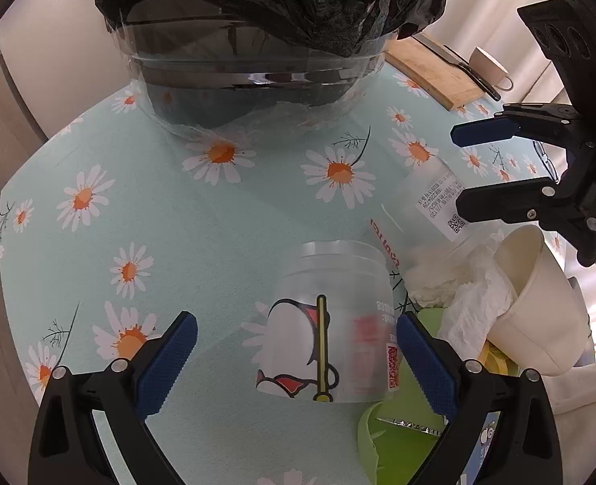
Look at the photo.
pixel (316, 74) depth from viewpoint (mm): 123
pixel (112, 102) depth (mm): 196
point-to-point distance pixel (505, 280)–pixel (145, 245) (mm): 220
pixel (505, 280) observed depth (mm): 92
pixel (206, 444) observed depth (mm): 111
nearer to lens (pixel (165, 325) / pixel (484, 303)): pixel (484, 303)
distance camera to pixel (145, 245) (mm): 151
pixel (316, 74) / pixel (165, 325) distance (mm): 180
